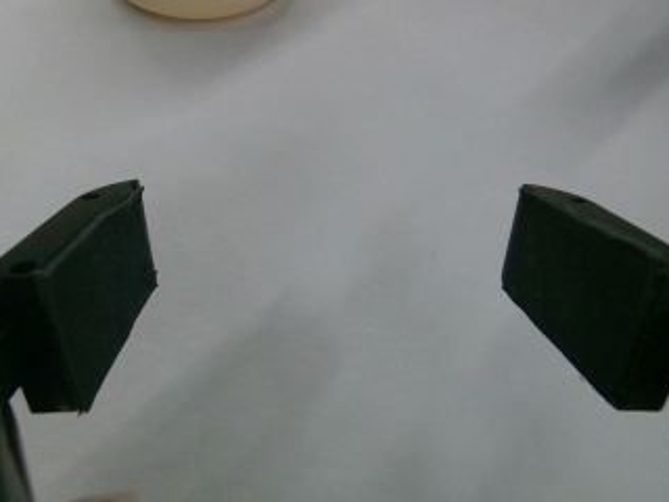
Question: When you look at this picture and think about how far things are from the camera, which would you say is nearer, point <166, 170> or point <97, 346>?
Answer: point <97, 346>

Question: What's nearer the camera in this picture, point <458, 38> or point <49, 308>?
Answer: point <49, 308>

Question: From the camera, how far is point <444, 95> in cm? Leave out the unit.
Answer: 19.9

